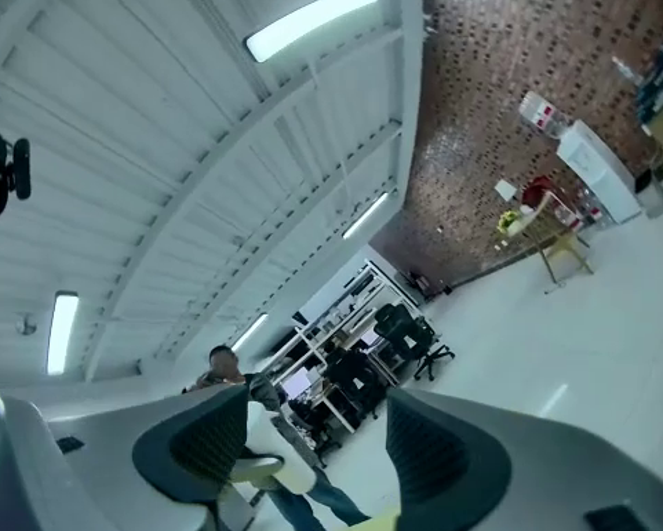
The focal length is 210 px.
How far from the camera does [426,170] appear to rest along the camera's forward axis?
3253 mm

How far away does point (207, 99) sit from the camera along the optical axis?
1.219 m

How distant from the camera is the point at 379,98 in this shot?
2.440 metres

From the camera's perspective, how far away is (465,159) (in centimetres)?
245.6

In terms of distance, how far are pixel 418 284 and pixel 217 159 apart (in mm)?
6156

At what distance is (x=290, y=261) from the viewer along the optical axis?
3923 millimetres

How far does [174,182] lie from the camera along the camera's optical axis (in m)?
1.476

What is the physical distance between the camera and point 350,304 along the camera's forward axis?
4.278 m

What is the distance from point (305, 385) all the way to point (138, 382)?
278.2cm

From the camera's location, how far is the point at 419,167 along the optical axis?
332.6 centimetres

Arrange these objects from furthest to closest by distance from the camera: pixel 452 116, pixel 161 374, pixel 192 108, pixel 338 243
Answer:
1. pixel 338 243
2. pixel 161 374
3. pixel 452 116
4. pixel 192 108

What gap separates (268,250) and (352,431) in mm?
2839

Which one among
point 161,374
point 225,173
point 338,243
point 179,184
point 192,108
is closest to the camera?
point 192,108

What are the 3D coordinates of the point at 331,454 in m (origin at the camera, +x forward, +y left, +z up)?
(2.150, -0.036, -2.481)

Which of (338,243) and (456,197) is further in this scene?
(338,243)

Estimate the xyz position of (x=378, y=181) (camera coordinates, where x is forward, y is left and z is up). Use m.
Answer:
(4.090, -0.948, 1.698)

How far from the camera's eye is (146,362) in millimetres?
2515

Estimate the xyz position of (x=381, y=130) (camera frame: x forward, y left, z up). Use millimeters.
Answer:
(2977, -785, 2106)

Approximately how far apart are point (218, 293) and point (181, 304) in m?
0.603

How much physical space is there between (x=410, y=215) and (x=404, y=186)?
88.6 centimetres

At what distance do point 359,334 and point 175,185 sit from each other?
11.002ft

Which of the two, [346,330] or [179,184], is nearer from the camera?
[179,184]

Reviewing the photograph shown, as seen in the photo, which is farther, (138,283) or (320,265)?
(320,265)
